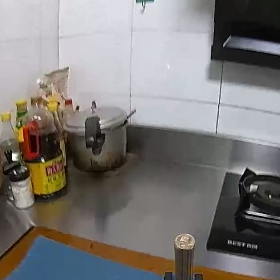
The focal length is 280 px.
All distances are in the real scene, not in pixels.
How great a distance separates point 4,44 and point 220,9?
0.68 metres

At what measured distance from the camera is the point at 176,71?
0.96m

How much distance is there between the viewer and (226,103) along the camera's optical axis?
3.031 ft

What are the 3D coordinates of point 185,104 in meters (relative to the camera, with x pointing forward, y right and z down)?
(0.983, 0.155, -0.128)

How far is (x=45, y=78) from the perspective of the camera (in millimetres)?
1004

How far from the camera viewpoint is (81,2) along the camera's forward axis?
1009 mm

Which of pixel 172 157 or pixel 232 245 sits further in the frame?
pixel 172 157

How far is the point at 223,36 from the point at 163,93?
0.30 metres

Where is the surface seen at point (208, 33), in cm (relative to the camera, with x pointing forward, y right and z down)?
(87.7, 21.3, -36.9)

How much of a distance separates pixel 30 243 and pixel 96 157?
0.39 m

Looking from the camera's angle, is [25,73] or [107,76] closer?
[25,73]

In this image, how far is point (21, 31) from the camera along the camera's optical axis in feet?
2.91

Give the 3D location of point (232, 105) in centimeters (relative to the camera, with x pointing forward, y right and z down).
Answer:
(91.8, 30.8, -12.7)

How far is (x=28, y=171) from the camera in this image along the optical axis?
0.74m

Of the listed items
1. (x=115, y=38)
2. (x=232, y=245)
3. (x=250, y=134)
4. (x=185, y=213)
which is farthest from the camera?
(x=115, y=38)

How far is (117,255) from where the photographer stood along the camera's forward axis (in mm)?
538

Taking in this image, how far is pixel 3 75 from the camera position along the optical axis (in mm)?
854

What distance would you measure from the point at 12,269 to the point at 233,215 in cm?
55.9

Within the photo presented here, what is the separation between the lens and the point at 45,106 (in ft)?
2.57

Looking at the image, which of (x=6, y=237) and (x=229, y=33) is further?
(x=229, y=33)

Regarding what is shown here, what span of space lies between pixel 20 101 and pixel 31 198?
0.32m

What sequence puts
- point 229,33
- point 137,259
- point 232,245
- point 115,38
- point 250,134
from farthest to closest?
1. point 115,38
2. point 250,134
3. point 229,33
4. point 232,245
5. point 137,259

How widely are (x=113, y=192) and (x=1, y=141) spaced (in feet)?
1.29
